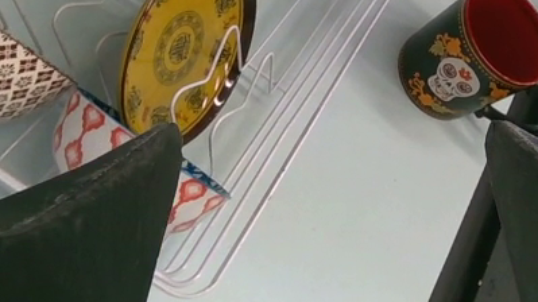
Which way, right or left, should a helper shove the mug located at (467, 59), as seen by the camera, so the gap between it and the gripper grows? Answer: right
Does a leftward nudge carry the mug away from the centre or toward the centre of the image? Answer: toward the centre
